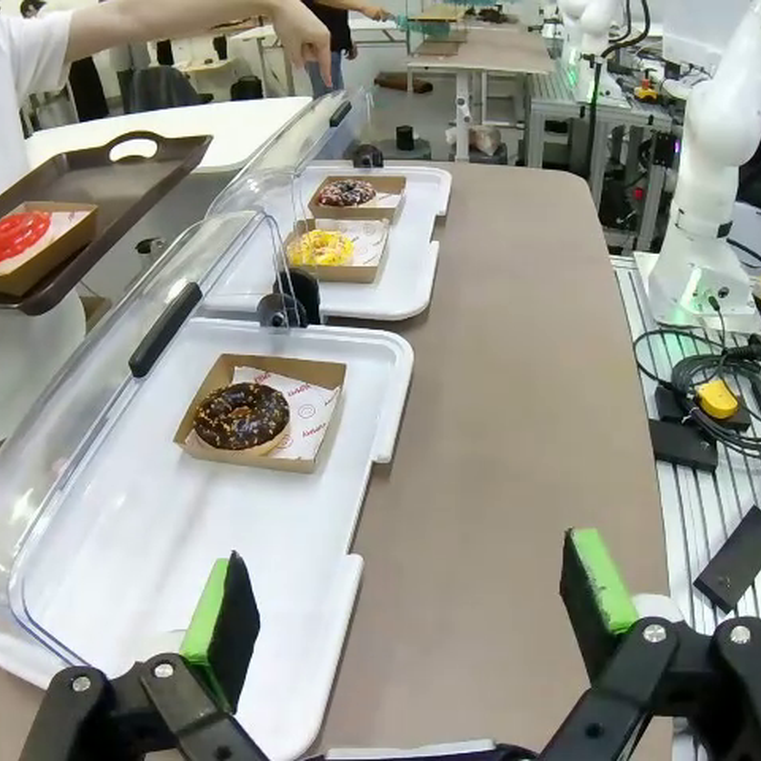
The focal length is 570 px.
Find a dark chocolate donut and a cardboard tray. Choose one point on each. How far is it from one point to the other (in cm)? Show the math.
Dark chocolate donut: pixel (241, 416), depth ≈ 53.9 cm
Cardboard tray: pixel (319, 373), depth ≈ 58.9 cm
Offset in the image plane ≈ 8.3 cm
Depth offset = 58.9 − 53.9 = 5.0 cm
Distance = √(offset in the image plane² + depth offset²) = √(8.3² + 5.0²) = 9.7 cm
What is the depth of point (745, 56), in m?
0.596
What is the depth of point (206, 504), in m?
0.499
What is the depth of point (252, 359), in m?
0.600
